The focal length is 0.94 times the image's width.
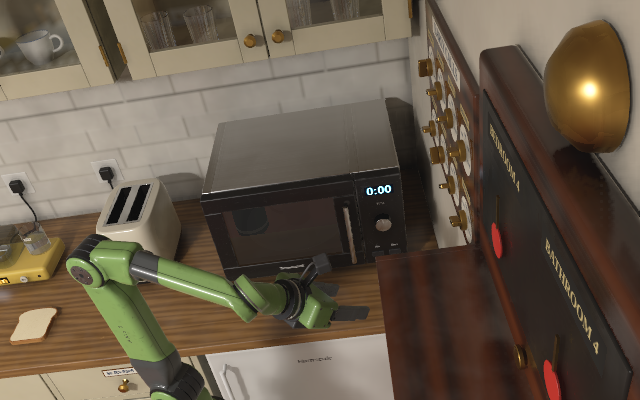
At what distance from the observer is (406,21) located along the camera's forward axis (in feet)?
4.421

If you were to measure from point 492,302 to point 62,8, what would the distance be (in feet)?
3.593

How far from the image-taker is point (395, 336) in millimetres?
774

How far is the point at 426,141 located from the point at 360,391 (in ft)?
2.267

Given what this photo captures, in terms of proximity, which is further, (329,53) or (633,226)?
(329,53)

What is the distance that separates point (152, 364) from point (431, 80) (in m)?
0.750

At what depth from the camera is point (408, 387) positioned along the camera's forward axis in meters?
0.711

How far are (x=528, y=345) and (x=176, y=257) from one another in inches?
53.36

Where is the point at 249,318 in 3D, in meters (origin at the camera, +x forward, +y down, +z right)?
(0.887, 0.174, -0.103)

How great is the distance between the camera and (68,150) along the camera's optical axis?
6.183 ft

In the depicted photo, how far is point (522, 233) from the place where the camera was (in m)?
0.516

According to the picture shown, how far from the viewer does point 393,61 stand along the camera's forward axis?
67.94 inches

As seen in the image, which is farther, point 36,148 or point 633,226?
point 36,148

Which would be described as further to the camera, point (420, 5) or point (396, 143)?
point (396, 143)

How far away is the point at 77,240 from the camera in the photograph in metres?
1.914

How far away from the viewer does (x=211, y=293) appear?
88.5cm

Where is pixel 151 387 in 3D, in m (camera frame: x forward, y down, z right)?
(1.127, 0.349, -0.314)

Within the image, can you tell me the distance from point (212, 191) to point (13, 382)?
2.473 feet

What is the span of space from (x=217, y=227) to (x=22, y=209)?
0.892m

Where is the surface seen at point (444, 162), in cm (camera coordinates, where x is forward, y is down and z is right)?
(114.5, -7.1, 23.5)

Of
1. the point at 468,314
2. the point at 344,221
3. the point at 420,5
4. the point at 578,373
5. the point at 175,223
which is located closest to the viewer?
the point at 578,373

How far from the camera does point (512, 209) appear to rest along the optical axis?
0.540 m

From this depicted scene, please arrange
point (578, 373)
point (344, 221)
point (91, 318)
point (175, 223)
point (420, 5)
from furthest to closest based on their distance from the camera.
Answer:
point (175, 223) → point (91, 318) → point (344, 221) → point (420, 5) → point (578, 373)
